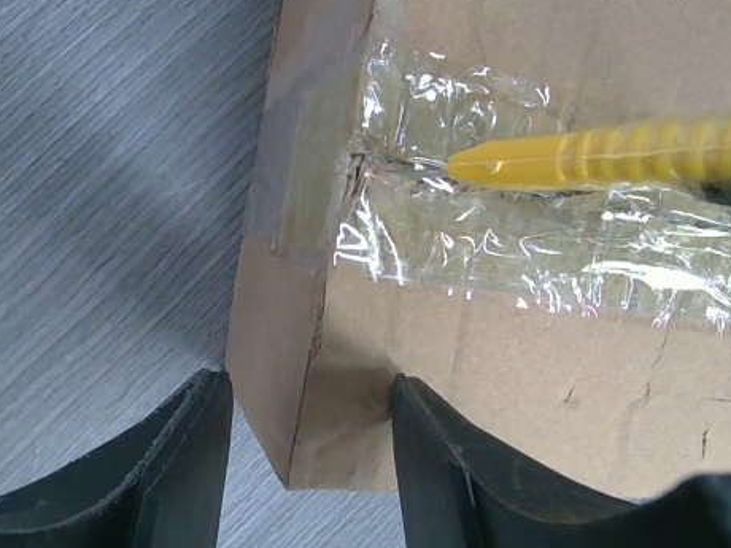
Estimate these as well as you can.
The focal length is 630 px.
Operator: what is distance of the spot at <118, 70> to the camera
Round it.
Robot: 21cm
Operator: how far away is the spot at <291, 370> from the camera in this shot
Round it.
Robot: 15cm
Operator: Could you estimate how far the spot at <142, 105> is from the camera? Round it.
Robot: 22cm
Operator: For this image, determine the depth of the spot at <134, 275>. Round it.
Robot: 22cm
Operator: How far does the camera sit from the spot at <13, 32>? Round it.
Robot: 20cm
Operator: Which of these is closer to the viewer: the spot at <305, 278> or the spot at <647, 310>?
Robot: The spot at <305, 278>
